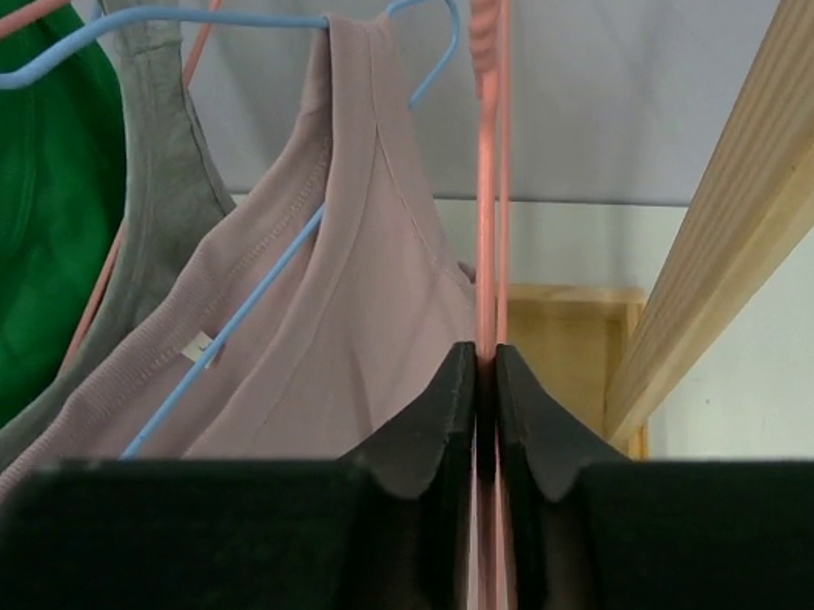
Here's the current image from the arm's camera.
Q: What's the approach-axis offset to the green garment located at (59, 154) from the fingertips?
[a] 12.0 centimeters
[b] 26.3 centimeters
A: [a] 12.0 centimeters
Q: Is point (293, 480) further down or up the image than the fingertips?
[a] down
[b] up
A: [a] down
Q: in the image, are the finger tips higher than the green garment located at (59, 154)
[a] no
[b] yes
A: [a] no
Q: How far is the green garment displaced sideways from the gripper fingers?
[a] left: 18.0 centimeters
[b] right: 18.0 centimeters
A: [a] left: 18.0 centimeters
